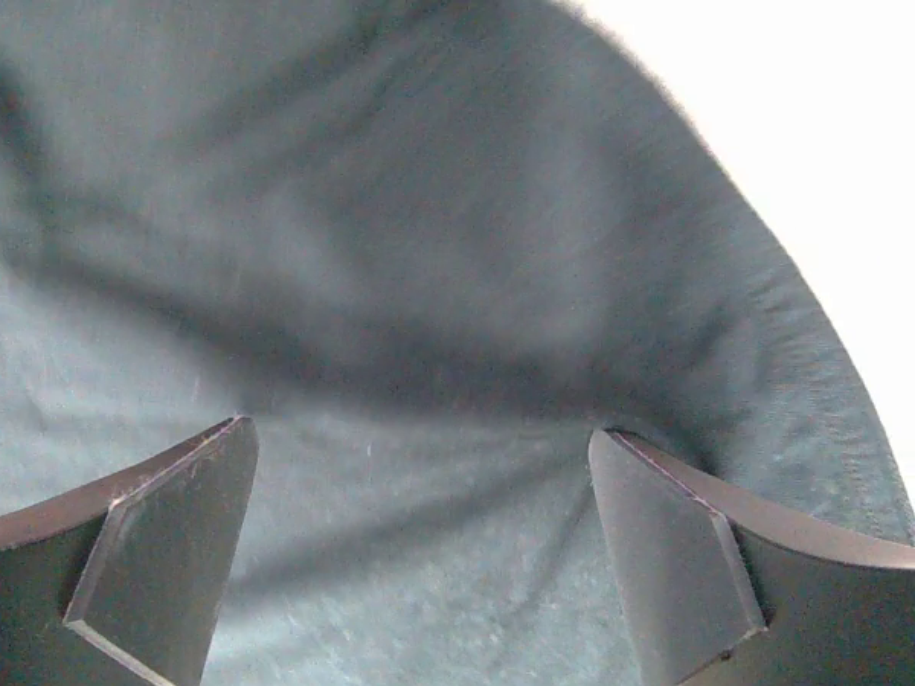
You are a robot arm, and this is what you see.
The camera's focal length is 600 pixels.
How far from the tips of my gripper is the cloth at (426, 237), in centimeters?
4.9
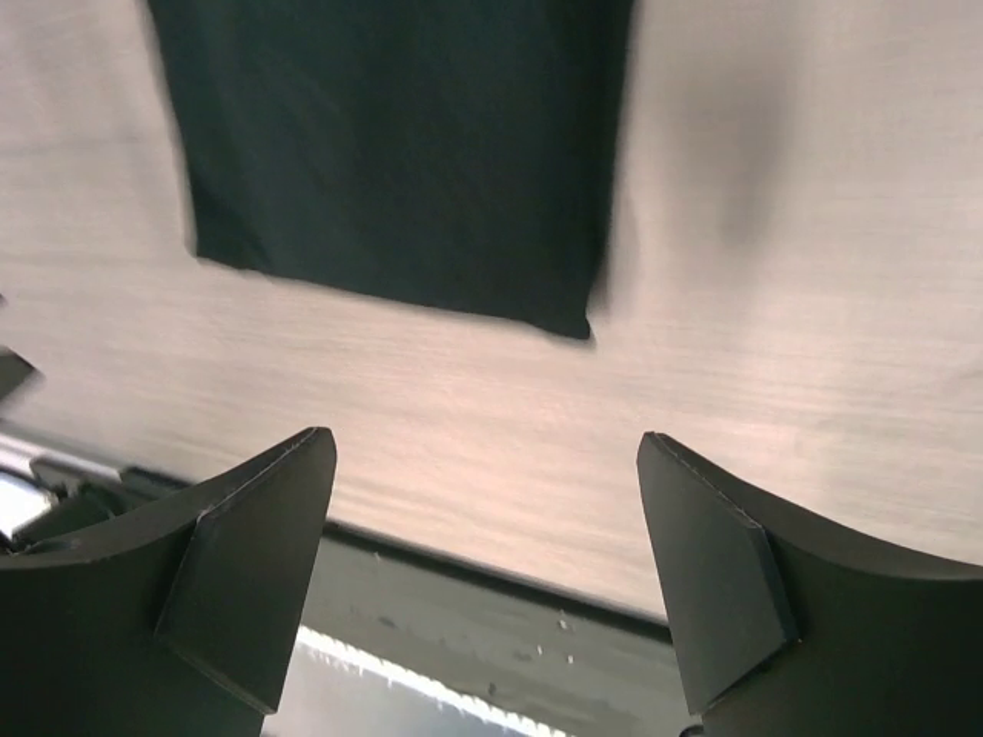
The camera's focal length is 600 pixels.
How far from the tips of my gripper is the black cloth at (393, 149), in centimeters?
12.1
